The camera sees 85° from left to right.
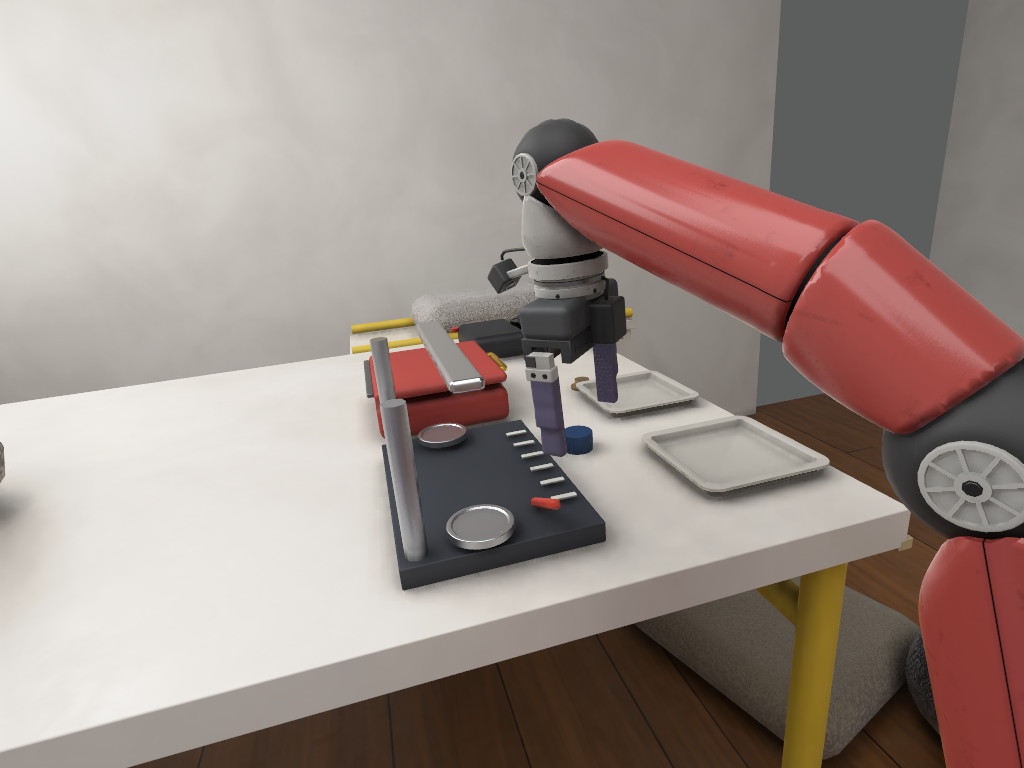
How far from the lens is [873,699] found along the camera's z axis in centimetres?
115.3

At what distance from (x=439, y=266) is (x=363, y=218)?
1.087ft

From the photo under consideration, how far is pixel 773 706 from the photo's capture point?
1.149 metres

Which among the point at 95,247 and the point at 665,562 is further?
the point at 95,247

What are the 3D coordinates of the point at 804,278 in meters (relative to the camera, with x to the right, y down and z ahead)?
(0.157, -0.057, 0.299)

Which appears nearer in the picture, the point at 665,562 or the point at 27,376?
the point at 665,562

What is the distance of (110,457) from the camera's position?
0.942m

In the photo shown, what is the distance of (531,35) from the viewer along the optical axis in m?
2.046

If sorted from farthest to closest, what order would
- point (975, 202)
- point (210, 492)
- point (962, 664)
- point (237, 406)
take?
point (975, 202)
point (237, 406)
point (210, 492)
point (962, 664)

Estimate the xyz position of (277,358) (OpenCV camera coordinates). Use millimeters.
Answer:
(-897, -98, 2129)

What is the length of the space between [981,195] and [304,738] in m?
3.780

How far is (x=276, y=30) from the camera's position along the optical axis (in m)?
1.834

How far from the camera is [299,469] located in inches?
32.97

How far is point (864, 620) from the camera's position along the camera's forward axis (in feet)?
4.266

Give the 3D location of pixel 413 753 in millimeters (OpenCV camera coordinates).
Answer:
(-217, 815, 1227)

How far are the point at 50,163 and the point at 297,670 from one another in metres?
2.065

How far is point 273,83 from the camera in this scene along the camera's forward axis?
1.874m

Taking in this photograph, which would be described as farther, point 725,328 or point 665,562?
point 725,328

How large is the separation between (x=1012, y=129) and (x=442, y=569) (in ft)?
11.796

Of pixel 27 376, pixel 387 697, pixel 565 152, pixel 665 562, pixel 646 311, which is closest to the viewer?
pixel 565 152

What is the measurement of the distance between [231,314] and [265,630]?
1790mm

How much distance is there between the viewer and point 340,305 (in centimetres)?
213.6

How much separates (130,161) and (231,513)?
5.500 feet
